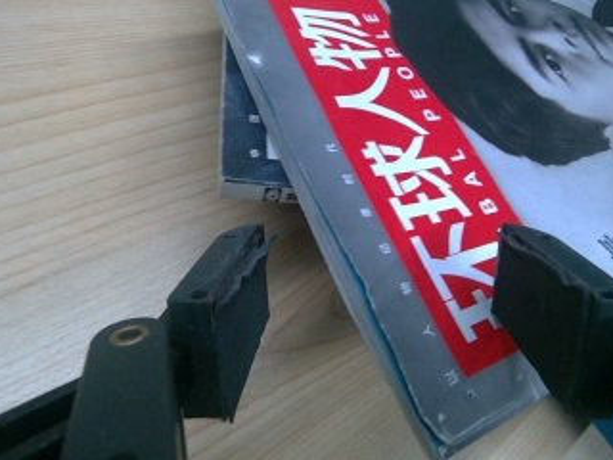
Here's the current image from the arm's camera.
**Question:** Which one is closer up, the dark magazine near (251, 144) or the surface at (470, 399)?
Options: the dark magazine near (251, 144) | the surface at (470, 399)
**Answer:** the surface at (470, 399)

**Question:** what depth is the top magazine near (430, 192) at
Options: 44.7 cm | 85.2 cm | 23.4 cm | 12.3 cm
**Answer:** 12.3 cm

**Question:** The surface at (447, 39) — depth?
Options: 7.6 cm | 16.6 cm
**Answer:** 16.6 cm

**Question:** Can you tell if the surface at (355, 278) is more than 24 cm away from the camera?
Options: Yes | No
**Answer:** No

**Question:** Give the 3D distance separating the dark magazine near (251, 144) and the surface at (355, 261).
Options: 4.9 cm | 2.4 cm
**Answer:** 4.9 cm

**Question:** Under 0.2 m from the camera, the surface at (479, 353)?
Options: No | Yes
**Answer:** Yes

